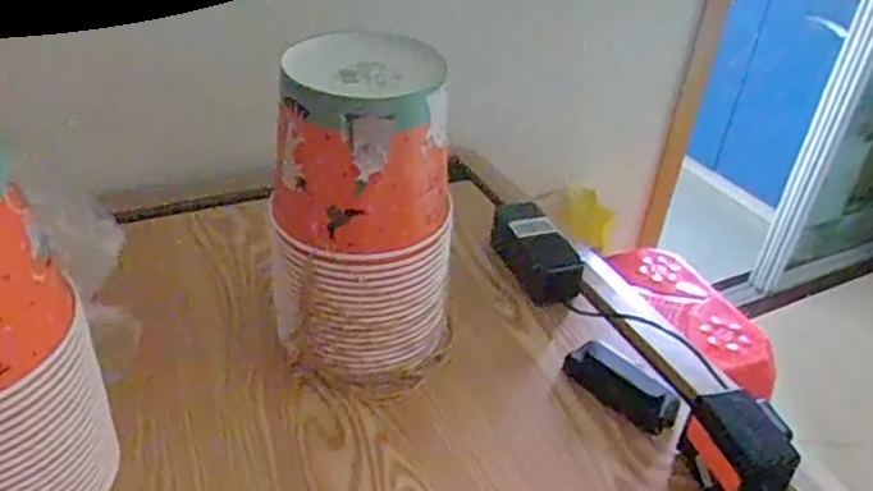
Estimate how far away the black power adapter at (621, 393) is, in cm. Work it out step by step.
Edges: (570, 352), (674, 424)
Actual span ~ 11.9 cm
Apparent span = sqrt((674 - 570)**2 + (424 - 352)**2) = 126 px
Focal length ~ 720 px
Distance = focal length * actual span / apparent span = 720 * 11.9 / 126 = 68.0 cm
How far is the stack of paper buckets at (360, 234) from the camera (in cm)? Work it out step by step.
Edges: (367, 30), (367, 392)
Actual span ~ 31.4 cm
Apparent span = 392 - 30 = 362 px
Distance = focal length * actual span / apparent span = 720 * 31.4 / 362 = 62.5 cm
